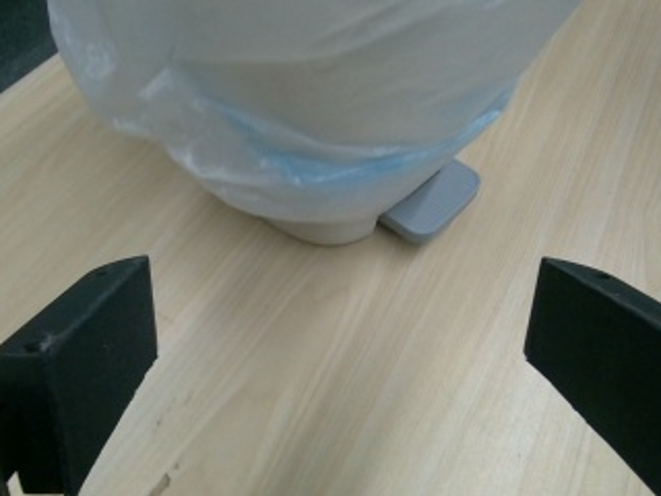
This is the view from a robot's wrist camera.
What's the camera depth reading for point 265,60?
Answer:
16.9 centimetres.
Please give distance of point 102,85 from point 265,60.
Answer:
8.2 centimetres.
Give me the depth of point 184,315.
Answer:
27.6 centimetres.
